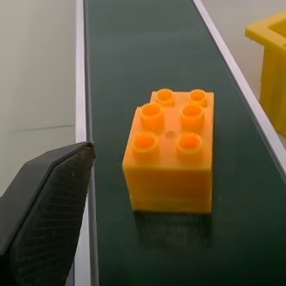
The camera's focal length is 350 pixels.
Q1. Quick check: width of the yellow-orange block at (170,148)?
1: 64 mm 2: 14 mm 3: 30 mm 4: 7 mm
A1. 3

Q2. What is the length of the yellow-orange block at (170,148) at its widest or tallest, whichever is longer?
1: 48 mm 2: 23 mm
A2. 1

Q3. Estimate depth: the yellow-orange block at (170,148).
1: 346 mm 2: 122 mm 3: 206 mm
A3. 2

